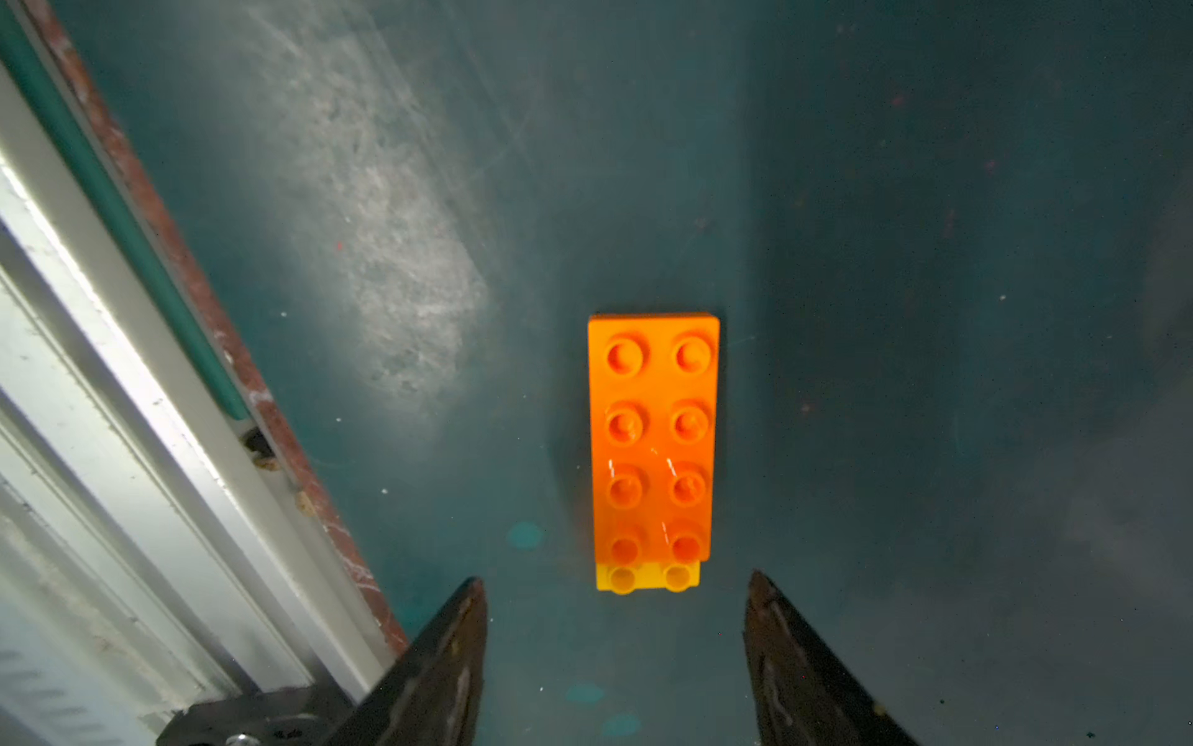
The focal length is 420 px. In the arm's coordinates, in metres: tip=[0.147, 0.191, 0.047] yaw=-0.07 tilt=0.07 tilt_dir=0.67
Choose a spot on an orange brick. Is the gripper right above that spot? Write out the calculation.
Orange brick: at (652, 439)
Going straight down, the gripper lands at: (597, 530)
Gap right in the image ≈ 0.014 m
Gap up in the image ≈ 0.025 m
Image right, in the arm's axes = (cos(yaw), sin(yaw)) = (cos(-0.07), sin(-0.07)) = (0.998, -0.070)
Image up, in the arm's axes = (-sin(yaw), cos(yaw)) = (0.070, 0.998)
Move = gap right × image right + gap up × image up = 0.014 × (0.998, -0.070) + 0.025 × (0.070, 0.998) = (0.016, 0.024) m
New position = tip + move = (0.147, 0.191) + (0.016, 0.024) = (0.163, 0.215) m
Length of the move = √(0.016² + 0.024²) = 0.029 m
Lined up (within 0.02 m)? 0.029 ≥ 0.02, so no
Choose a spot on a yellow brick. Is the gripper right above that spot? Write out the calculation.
Yellow brick: at (648, 577)
Going straight down, the gripper lands at: (597, 530)
Gap right in the image ≈ 0.014 m
Gap up in the image ≈ -0.014 m
Image right, in the arm's axes = (cos(yaw), sin(yaw)) = (cos(-0.07), sin(-0.07)) = (0.998, -0.070)
Image up, in the arm's axes = (-sin(yaw), cos(yaw)) = (0.070, 0.998)
Move = gap right × image right + gap up × image up = 0.014 × (0.998, -0.070) + (-0.014) × (0.070, 0.998) = (0.013, -0.015) m
New position = tip + move = (0.147, 0.191) + (0.013, -0.015) = (0.160, 0.176) m
Length of the move = √(0.013² + (-0.015)²) = 0.01985 m
Lined up (within 0.02 m)? 0.01985 < 0.02, so yes
